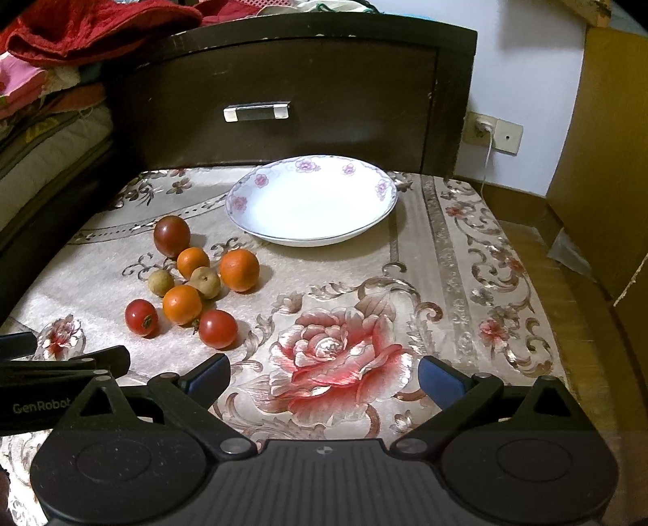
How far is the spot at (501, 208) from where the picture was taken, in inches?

30.4 inches

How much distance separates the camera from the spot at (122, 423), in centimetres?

5.3 centimetres

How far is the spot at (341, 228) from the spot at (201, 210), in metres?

0.182 metres

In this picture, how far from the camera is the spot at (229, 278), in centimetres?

23.4 centimetres

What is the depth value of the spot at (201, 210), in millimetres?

343 millimetres

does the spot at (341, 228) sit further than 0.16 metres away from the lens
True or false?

True

